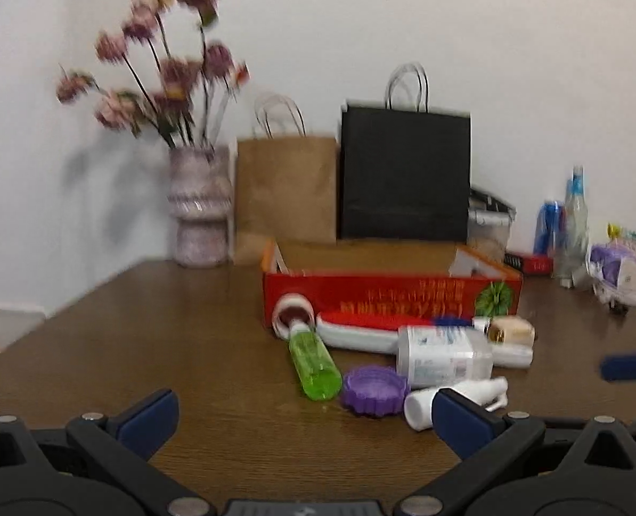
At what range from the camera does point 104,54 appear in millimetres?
605

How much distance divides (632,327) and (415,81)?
0.662 m

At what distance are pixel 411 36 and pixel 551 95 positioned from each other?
0.380 m

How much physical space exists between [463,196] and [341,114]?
0.287 m

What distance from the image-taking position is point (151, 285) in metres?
0.630

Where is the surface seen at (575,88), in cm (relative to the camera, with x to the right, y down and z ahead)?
(66.7, -45.7, 80.8)

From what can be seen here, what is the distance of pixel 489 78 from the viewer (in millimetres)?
810

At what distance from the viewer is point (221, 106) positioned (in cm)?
81.3

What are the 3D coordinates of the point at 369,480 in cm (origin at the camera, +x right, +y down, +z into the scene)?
(3.4, 14.0, 22.2)

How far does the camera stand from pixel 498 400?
30.0 centimetres

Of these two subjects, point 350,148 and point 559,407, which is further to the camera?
point 350,148

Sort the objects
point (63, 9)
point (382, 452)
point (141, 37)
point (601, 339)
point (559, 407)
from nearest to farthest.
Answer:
point (382, 452), point (559, 407), point (601, 339), point (141, 37), point (63, 9)

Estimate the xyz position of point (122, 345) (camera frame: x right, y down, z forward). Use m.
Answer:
(-0.218, 0.094, 0.397)

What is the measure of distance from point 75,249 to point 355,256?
0.694 m

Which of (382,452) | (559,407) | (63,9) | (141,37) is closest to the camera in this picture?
(382,452)

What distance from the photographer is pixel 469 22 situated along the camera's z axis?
78.0 centimetres

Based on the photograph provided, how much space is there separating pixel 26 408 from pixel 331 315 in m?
0.326

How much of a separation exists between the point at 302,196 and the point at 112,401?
0.570 m

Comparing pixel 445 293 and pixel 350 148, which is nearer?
pixel 445 293

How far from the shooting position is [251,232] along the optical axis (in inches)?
31.93

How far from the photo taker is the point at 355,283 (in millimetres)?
449

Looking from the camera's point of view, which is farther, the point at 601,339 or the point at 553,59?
the point at 553,59

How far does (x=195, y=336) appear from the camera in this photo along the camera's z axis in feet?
1.418
